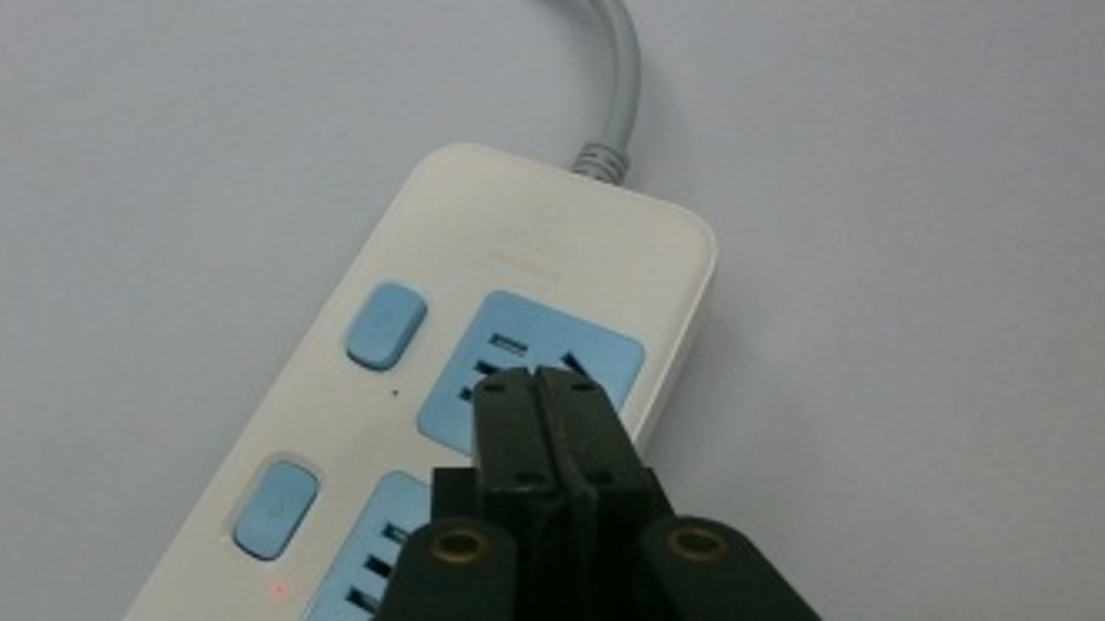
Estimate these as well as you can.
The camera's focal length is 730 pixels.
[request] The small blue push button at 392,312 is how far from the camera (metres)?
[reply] 0.150 metres.
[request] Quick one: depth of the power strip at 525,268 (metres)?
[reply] 0.150 metres.
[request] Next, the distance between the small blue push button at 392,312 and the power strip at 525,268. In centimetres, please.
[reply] 2.9 centimetres.
